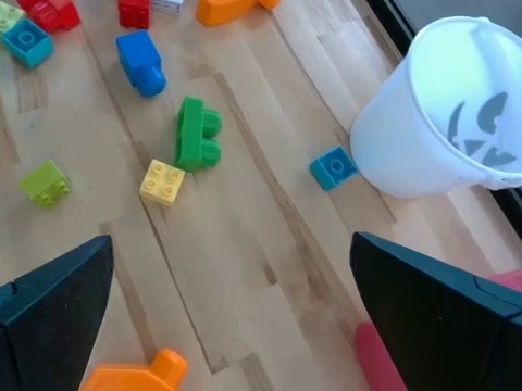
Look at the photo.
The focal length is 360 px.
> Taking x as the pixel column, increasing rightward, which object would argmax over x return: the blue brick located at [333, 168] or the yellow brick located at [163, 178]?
the blue brick
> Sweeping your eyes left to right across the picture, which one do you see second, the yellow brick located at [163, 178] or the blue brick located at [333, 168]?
the blue brick
